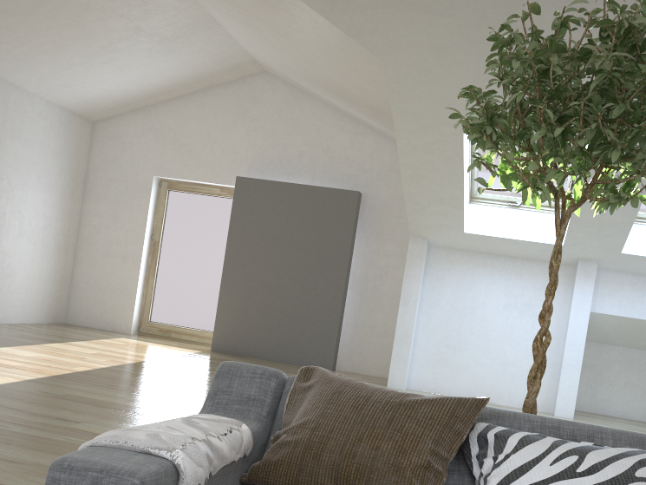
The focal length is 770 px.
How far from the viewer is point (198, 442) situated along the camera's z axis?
5.45 feet

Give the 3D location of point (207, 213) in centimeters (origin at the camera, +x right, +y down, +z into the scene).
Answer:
(-155, -37, 1057)

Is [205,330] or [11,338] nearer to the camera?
[11,338]

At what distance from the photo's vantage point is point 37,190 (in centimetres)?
983

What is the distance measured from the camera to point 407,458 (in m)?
1.85

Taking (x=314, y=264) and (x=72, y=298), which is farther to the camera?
(x=72, y=298)

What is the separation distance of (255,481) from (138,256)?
889 cm

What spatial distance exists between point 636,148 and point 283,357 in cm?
741

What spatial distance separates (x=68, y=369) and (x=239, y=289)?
357 cm

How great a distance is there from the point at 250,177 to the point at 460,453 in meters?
8.45

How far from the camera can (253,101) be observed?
10.3m

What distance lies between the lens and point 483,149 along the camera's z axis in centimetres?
254

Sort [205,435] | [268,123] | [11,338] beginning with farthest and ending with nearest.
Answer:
1. [268,123]
2. [11,338]
3. [205,435]

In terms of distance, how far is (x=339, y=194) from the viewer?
9.61 meters

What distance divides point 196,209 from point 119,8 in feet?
10.5

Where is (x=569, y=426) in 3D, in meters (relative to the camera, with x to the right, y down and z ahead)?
(0.67, 0.50, 2.04)

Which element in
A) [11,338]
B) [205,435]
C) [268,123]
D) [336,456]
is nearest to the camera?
[205,435]

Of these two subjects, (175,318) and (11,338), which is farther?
(175,318)

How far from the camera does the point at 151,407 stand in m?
5.18

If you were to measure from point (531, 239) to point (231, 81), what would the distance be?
4610mm

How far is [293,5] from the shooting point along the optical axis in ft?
19.7

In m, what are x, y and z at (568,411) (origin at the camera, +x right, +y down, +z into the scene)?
(2.64, 1.81, 8.02)

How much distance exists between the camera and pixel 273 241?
32.0ft
